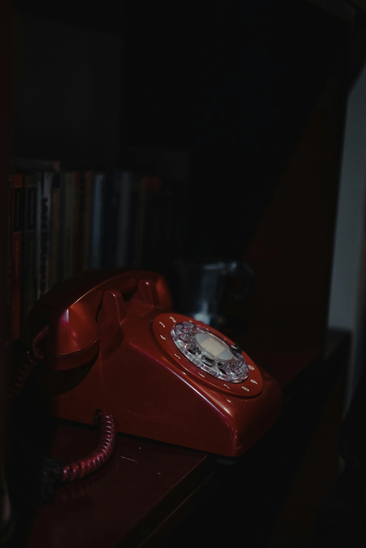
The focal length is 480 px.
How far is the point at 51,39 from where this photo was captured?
0.96 metres

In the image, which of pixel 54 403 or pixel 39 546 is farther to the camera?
pixel 54 403

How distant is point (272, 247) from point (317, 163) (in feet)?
0.64

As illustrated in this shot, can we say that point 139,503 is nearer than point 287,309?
Yes

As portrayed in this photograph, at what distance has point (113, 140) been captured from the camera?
1.17 m

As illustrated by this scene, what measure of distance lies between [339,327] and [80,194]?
82 centimetres

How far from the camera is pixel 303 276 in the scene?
998mm

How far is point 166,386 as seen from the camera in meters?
0.54

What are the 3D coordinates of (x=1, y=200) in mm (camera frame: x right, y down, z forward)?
(-125, -51, 331)

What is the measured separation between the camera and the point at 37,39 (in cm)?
94

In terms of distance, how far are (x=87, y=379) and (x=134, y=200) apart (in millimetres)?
499

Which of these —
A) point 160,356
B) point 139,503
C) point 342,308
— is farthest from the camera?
point 342,308

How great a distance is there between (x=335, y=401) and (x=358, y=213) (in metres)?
0.48

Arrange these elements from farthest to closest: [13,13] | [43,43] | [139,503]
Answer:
[43,43] > [139,503] > [13,13]

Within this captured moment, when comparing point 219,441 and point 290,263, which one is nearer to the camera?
point 219,441

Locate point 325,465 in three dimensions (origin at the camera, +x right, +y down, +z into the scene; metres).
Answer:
(0.33, 0.45, 1.12)

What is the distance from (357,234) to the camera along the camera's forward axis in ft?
4.12

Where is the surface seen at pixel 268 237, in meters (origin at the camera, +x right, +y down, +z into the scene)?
(0.19, -0.08, 1.04)

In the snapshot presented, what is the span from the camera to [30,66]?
934mm

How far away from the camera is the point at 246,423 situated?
0.54 meters

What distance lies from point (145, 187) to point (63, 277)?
0.28 metres

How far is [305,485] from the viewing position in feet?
3.49

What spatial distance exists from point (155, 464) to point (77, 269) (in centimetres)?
45
